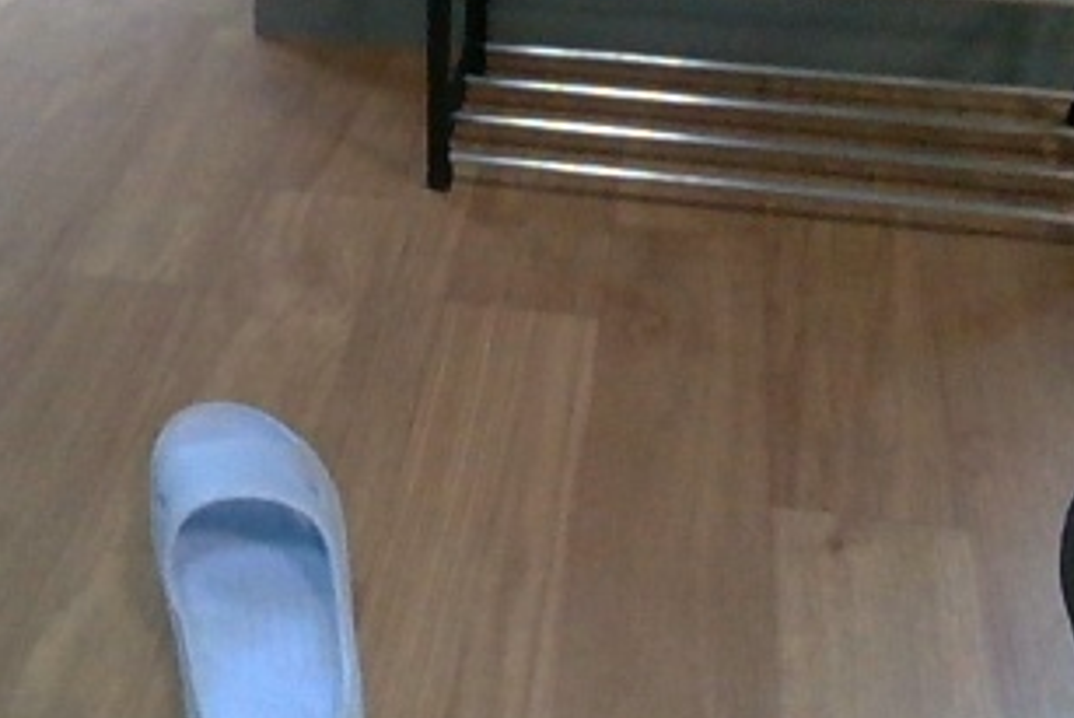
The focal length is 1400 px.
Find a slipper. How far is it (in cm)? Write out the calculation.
Pixel: (246, 509)
Endpoints: (170, 611), (347, 589)
Span in the image = sqrt((347 - 170)**2 + (611 - 589)**2) = 178 px
Real span ~ 9.4 cm
Depth = focal length * real span / span in the image = 1400 * 9.4 / 178 = 73.9 cm
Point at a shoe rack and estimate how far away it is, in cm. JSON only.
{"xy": [641, 120], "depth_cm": 118.4}
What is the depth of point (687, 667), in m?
0.725
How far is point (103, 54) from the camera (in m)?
1.294
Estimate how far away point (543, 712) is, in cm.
70.4
